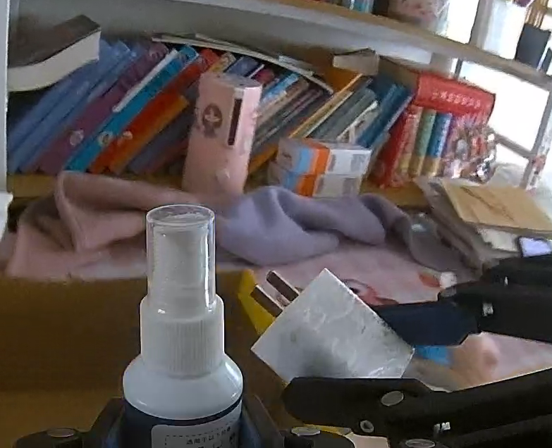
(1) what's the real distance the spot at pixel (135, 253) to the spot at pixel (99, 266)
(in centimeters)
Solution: 5.1 centimeters.
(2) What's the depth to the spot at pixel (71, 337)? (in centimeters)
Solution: 36.7 centimeters.
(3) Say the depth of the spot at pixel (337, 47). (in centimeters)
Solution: 92.4 centimeters.
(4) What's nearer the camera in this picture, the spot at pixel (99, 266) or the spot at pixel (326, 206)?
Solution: The spot at pixel (99, 266).
